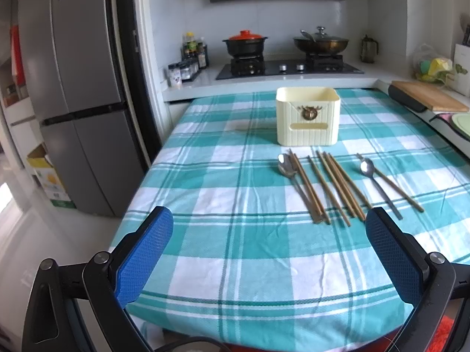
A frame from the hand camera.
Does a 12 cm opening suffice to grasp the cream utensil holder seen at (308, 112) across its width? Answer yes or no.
No.
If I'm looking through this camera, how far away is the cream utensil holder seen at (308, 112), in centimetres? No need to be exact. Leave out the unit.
55
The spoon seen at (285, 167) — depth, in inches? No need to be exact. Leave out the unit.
19
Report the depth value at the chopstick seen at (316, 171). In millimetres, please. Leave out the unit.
495
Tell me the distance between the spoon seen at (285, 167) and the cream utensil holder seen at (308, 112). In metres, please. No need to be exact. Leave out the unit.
0.15
